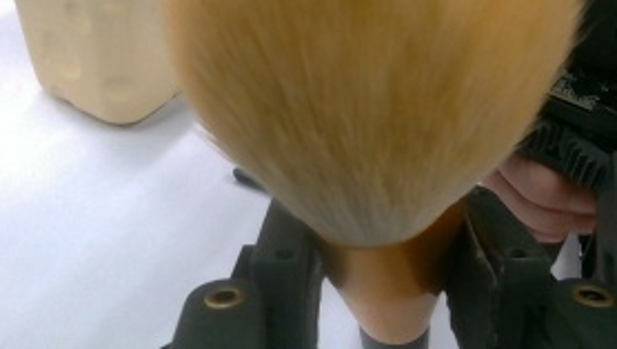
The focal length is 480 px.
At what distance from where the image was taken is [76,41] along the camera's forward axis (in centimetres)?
27.9

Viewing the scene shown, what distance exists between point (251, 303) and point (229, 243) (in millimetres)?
208

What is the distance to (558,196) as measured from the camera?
0.171m

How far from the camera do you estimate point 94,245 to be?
0.259m

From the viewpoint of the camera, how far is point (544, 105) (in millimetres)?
160

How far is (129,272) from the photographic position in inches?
9.92

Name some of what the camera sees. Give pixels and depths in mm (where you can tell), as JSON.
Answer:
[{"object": "cream cup", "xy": [92, 23], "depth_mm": 268}, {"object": "bristles", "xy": [362, 78]}]

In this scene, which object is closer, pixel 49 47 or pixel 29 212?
pixel 29 212

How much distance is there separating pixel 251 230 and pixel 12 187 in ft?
0.440

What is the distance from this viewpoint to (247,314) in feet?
0.228

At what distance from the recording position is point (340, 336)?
247mm

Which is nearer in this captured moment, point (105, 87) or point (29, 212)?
point (29, 212)

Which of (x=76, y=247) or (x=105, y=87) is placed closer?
(x=76, y=247)

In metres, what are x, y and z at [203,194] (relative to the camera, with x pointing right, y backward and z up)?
(-0.064, -0.298, -0.012)

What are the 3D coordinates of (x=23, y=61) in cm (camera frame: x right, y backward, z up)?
(-20.1, -35.3, 8.0)

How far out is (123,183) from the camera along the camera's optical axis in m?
0.292

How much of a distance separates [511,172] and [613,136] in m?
0.039

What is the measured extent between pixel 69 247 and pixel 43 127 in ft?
0.319
